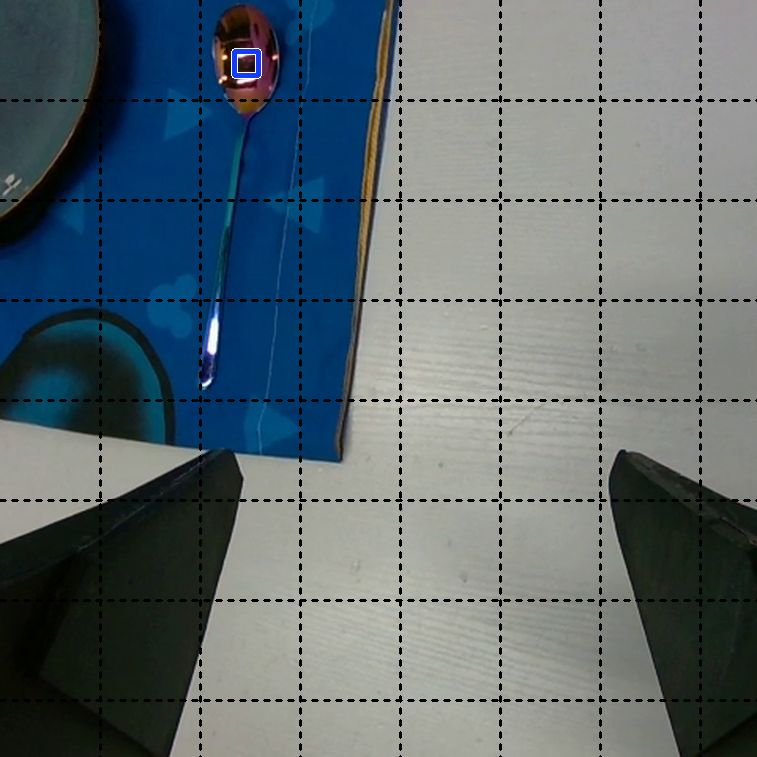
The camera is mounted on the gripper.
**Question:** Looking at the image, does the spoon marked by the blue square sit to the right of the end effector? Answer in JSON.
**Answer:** {"value": false}

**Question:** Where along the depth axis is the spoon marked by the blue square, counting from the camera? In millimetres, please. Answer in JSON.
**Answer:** {"value_mm": 330}

